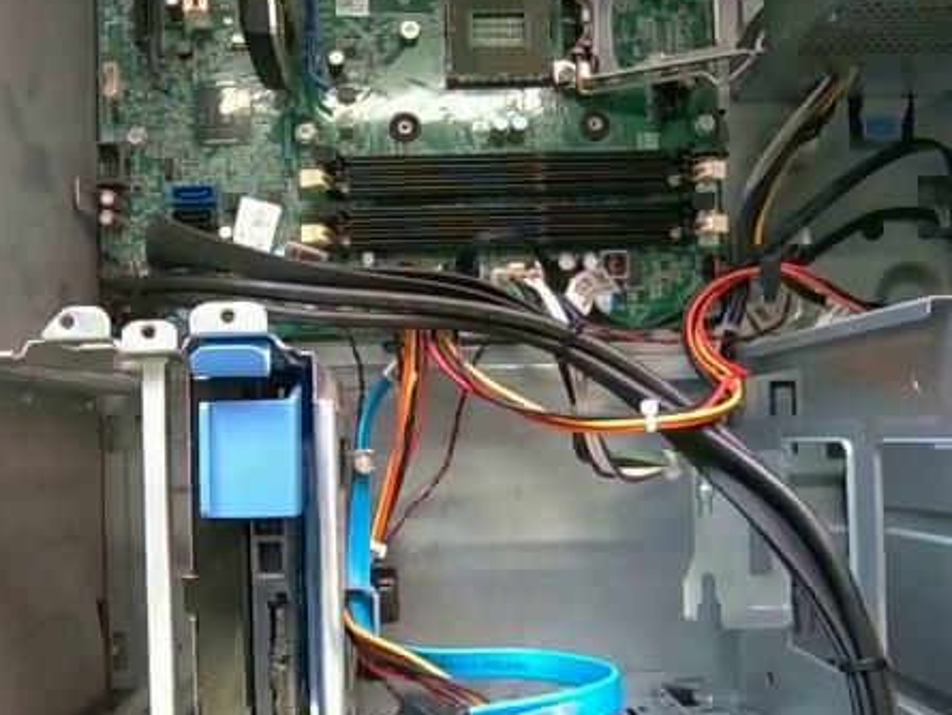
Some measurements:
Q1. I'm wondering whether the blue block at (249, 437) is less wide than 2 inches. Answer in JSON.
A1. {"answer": true}

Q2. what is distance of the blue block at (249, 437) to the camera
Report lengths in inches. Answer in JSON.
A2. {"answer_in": 7.5}

